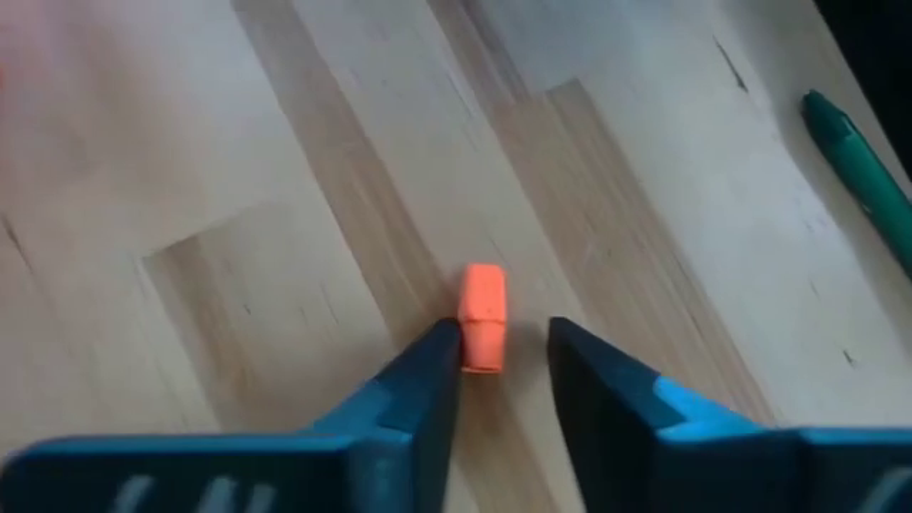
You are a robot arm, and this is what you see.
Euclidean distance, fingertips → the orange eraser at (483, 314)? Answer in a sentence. Distance from the claw tips to the orange eraser at (483, 314) is estimated at 12 mm.
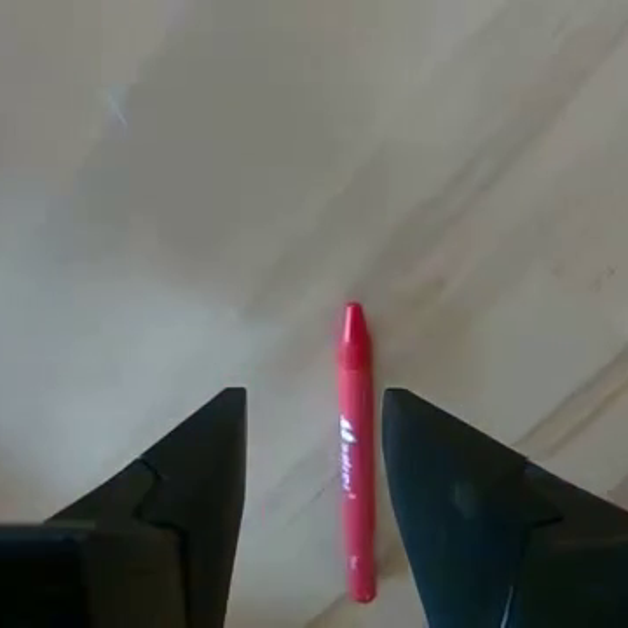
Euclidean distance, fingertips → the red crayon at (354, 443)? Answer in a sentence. Distance from the claw tips to the red crayon at (354, 443) is estimated at 37 mm.
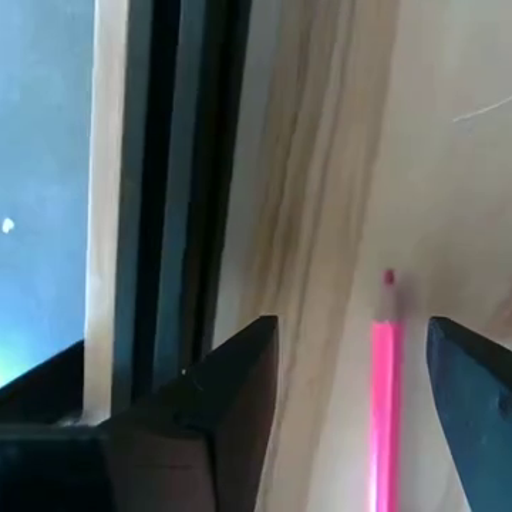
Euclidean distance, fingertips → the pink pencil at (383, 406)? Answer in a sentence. Distance from the claw tips to the pink pencil at (383, 406) is estimated at 27 mm.
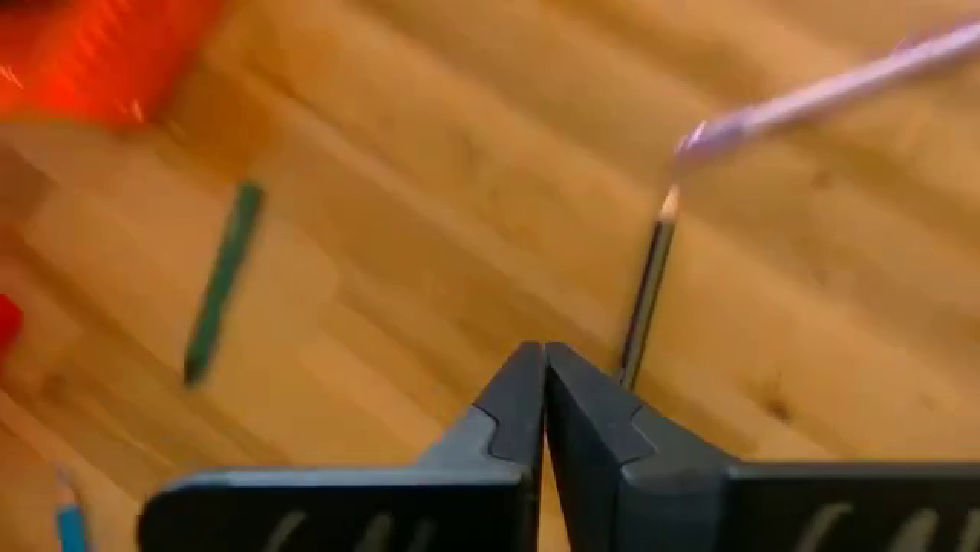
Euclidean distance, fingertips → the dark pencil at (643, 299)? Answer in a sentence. Distance from the claw tips to the dark pencil at (643, 299) is estimated at 93 mm.
